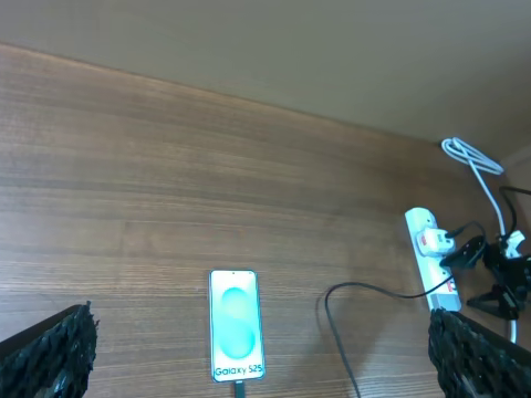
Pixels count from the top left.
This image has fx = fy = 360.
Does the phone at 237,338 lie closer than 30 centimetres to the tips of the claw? No.
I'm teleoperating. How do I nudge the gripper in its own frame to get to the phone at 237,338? Left: 4.4 centimetres; down: 30.7 centimetres; forward: 27.7 centimetres.
